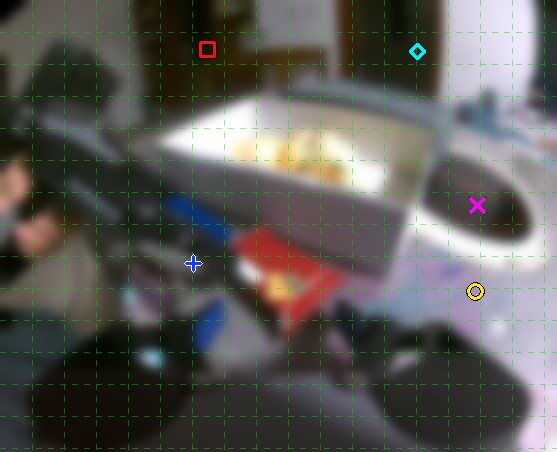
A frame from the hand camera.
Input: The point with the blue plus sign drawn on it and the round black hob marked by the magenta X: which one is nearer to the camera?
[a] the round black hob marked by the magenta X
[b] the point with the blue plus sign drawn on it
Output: b
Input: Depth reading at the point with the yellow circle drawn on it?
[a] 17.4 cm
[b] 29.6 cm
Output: a
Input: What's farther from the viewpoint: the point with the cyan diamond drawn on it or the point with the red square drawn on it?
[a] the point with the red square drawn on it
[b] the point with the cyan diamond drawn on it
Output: a
